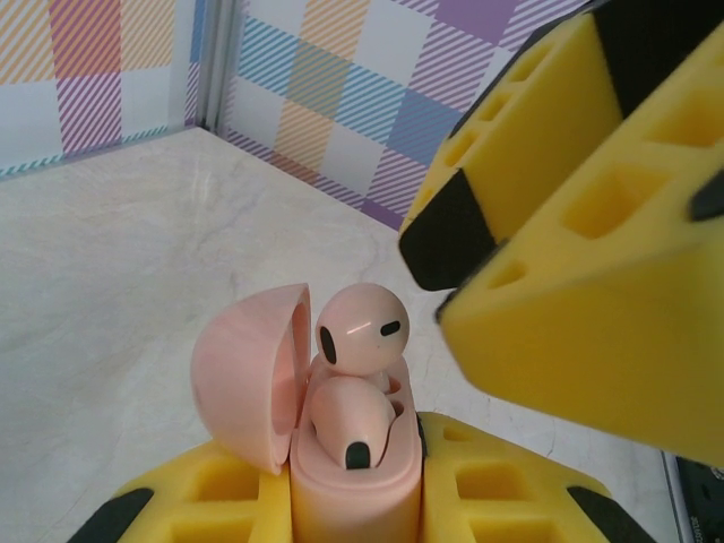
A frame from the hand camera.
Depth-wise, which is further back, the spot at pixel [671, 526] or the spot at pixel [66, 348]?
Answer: The spot at pixel [671, 526].
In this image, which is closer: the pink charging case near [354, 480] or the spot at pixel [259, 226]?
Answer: The pink charging case near [354, 480].
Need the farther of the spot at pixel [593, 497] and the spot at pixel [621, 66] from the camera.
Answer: The spot at pixel [621, 66].
